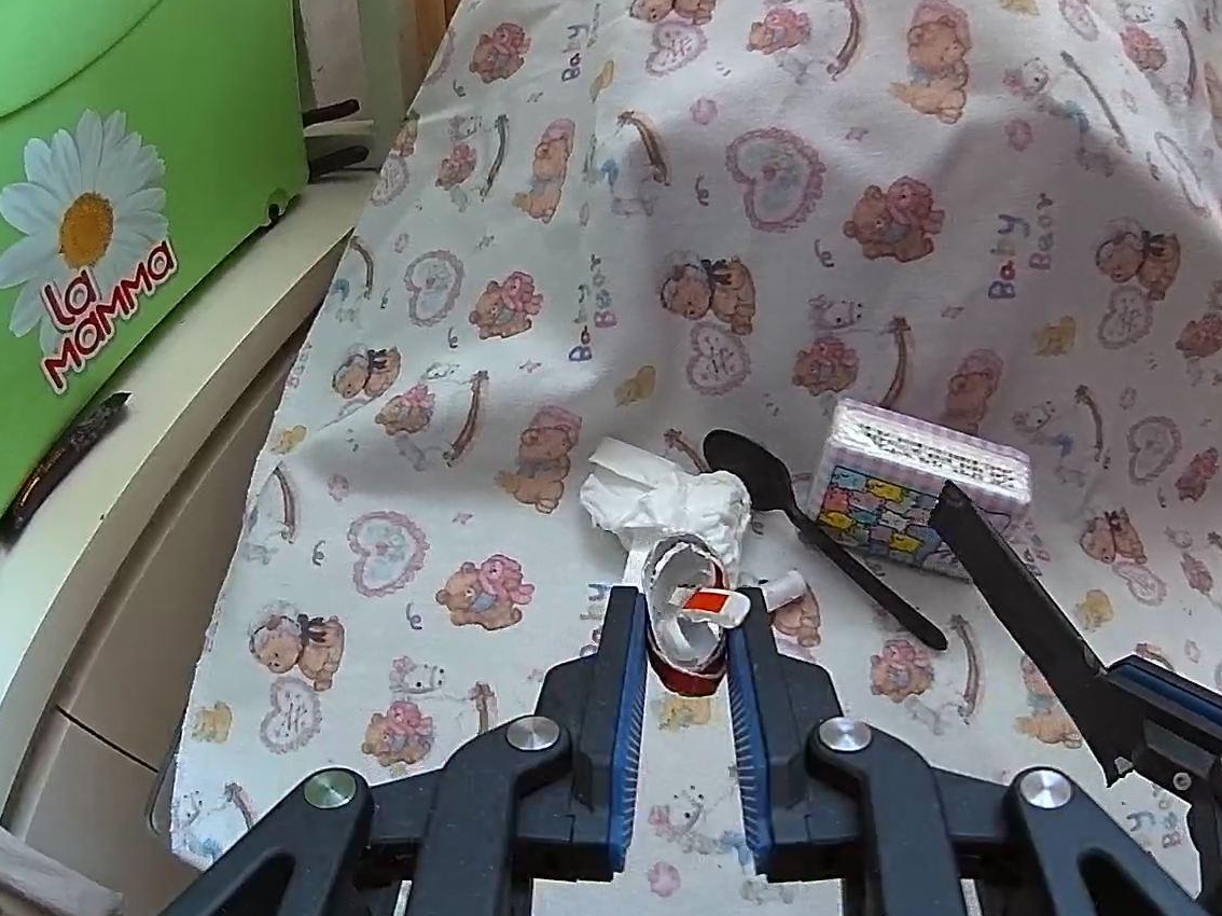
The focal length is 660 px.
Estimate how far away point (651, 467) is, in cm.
24.5
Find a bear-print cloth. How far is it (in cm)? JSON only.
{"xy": [900, 64], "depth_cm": 19.6}
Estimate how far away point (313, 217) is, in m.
0.37
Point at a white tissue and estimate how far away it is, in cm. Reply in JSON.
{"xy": [637, 497], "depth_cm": 23.6}
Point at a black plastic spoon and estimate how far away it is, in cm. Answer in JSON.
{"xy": [733, 453], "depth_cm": 24.2}
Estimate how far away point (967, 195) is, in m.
0.20
